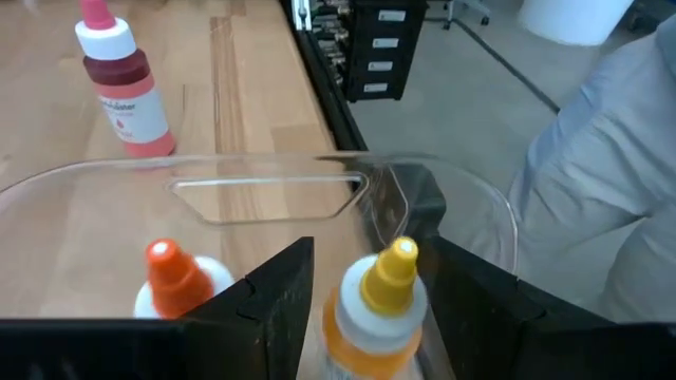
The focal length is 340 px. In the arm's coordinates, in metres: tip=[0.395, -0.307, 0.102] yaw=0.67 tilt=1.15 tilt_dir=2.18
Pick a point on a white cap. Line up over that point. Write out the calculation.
White cap: pixel (109, 43)
Going straight down, the gripper lands at: (335, 366)
Offset right in the picture ≈ -0.147 m
Offset up in the picture ≈ 0.135 m
Picture right, in the arm's axes = (cos(yaw), sin(yaw)) = (cos(0.67), sin(0.67)) = (0.784, 0.621)
Picture up, in the arm's axes = (-sin(yaw), cos(yaw)) = (-0.621, 0.784)
Move = offset right × picture right + offset up × picture up = -0.147 × (0.784, 0.621) + 0.135 × (-0.621, 0.784) = (-0.199, 0.015) m
Target = tip + move = (0.395, -0.307) + (-0.199, 0.015) = (0.196, -0.292) m
Distance to move = √((-0.199)² + 0.015²) = 0.200 m
Lined up before the move (within 0.02 m)? 0.200 ≥ 0.02, so no
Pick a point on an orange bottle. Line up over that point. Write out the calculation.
Orange bottle: pixel (357, 347)
Going straight down, the gripper lands at: (335, 366)
Offset right in the picture ≈ -0.005 m (measured in the arm's xy plane; from this camera angle, the point appears right of the landing spot)
Offset up in the picture ≈ -0.027 m (measured in the arm's xy plane; from this camera angle, the point appears above the landing spot)
Picture right, in the arm's axes = (cos(yaw), sin(yaw)) = (cos(0.67), sin(0.67)) = (0.784, 0.621)
Picture up, in the arm's axes = (-sin(yaw), cos(yaw)) = (-0.621, 0.784)
Move = offset right × picture right + offset up × picture up = -0.005 × (0.784, 0.621) + (-0.027) × (-0.621, 0.784) = (0.013, -0.024) m
Target = tip + move = (0.395, -0.307) + (0.013, -0.024) = (0.408, -0.331) m
Distance to move = √(0.013² + (-0.024)²) = 0.027 m
Lined up before the move (within 0.02 m)? 0.027 ≥ 0.02, so no
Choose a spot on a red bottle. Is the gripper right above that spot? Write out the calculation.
Red bottle: pixel (116, 62)
Going straight down, the gripper lands at: (335, 366)
Offset right in the picture ≈ -0.146 m
Offset up in the picture ≈ 0.135 m
Picture right, in the arm's axes = (cos(yaw), sin(yaw)) = (cos(0.67), sin(0.67)) = (0.784, 0.621)
Picture up, in the arm's axes = (-sin(yaw), cos(yaw)) = (-0.621, 0.784)
Move = offset right × picture right + offset up × picture up = -0.146 × (0.784, 0.621) + 0.135 × (-0.621, 0.784) = (-0.198, 0.015) m
Target = tip + move = (0.395, -0.307) + (-0.198, 0.015) = (0.197, -0.292) m
Distance to move = √((-0.198)² + 0.015²) = 0.199 m
Lined up (within 0.02 m)? 0.199 ≥ 0.02, so no
